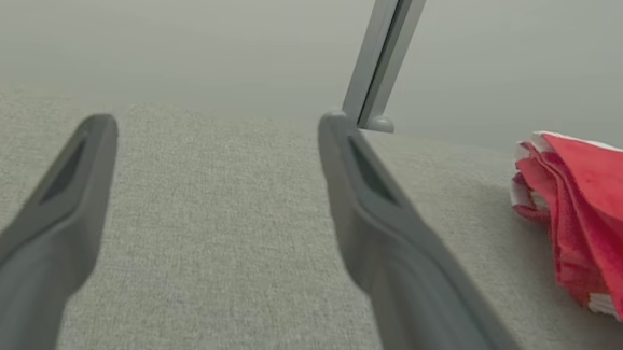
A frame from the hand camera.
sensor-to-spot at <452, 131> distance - 815 millimeters
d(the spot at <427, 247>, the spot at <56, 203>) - 56 millimeters
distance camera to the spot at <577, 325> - 310 millimeters
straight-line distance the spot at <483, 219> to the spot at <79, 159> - 330 millimeters
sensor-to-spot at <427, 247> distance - 80 millimeters
